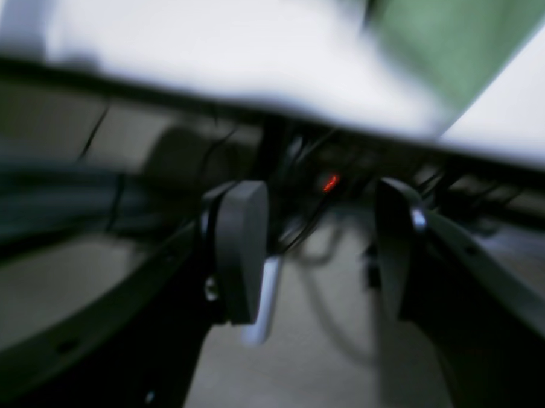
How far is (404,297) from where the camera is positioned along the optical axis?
0.279 ft

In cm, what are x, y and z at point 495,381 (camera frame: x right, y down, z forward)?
(4.1, 3.3, 5.6)

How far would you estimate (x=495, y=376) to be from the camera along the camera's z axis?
0.183 feet

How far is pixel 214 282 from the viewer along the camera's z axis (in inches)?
3.43

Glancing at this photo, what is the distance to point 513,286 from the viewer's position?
5.7 centimetres

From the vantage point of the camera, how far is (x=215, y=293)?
0.090 metres

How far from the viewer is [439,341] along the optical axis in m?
0.075

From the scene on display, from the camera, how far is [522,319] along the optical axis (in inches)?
1.94

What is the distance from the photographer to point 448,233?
2.98 inches

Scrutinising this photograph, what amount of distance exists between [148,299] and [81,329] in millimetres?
11

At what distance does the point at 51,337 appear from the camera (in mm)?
59

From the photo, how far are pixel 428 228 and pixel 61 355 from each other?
7.6cm

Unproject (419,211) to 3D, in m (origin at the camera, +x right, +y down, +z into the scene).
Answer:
(0.038, 0.002, 0.082)

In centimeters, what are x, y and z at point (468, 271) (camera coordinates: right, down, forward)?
(4.0, 1.4, 6.3)
